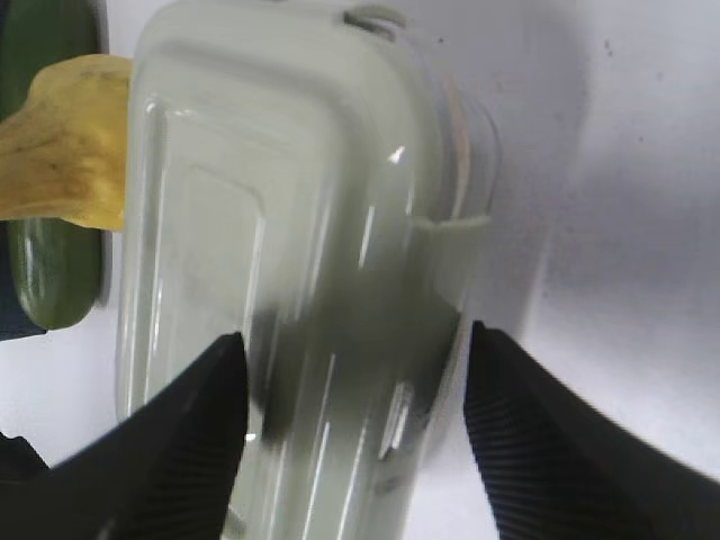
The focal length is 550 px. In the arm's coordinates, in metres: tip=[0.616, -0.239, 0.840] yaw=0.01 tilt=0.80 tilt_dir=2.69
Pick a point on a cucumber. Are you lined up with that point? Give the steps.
Cucumber: at (56, 255)
Where the gripper would land if lowered vertically: (357, 365)
Gap right in the image ≈ -0.223 m
Gap up in the image ≈ 0.006 m
Image right, in the arm's axes = (cos(yaw), sin(yaw)) = (cos(0.01), sin(0.01)) = (1.000, 0.010)
Image up, in the arm's axes = (-sin(yaw), cos(yaw)) = (-0.010, 1.000)
Move = gap right × image right + gap up × image up = -0.223 × (1.000, 0.010) + 0.006 × (-0.010, 1.000) = (-0.223, 0.004) m
Goal = tip + move = (0.616, -0.239) + (-0.223, 0.004) = (0.393, -0.235) m
Distance to move = √((-0.223)² + 0.004²) = 0.223 m
Lined up (within 0.02 m)? 0.223 ≥ 0.02, so no
